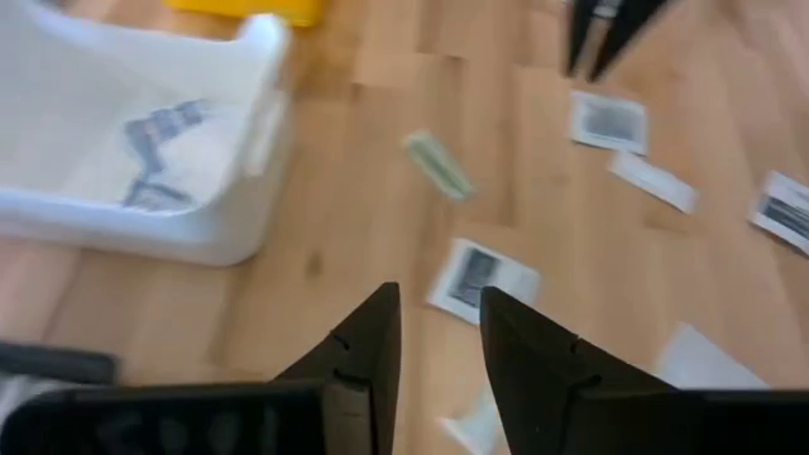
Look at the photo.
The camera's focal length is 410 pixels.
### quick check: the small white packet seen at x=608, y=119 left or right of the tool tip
Should be right.

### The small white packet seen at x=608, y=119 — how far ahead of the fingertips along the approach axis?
23.5 centimeters in the pointing direction.

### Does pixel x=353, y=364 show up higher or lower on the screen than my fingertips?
Pixel x=353, y=364 is lower in the image.

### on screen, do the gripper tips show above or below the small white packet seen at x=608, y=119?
In the 2D image, the gripper tips are below the small white packet seen at x=608, y=119.

